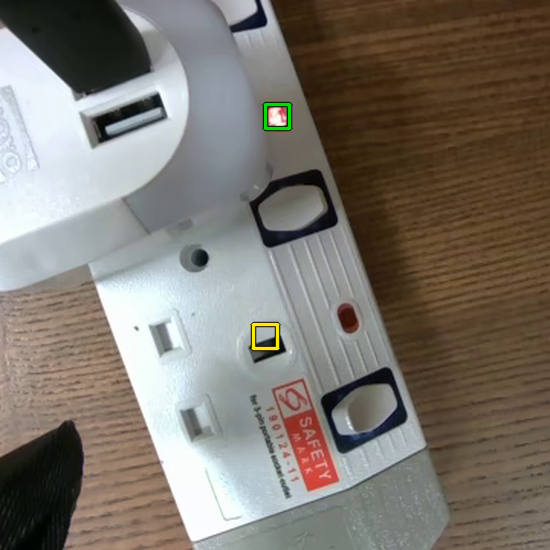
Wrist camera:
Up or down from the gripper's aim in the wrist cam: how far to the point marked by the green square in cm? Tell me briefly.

You need 5.6 cm up.

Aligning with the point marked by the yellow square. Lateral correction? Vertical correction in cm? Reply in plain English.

1.4 cm left and 0.7 cm up to line up with the point marked by the yellow square.

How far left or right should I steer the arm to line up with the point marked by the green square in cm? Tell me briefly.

1.1 cm left or so.

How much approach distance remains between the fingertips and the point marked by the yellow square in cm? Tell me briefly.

About 3.2 cm along the axis.

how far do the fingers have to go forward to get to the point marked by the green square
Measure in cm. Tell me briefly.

Estimated 5.2 cm.

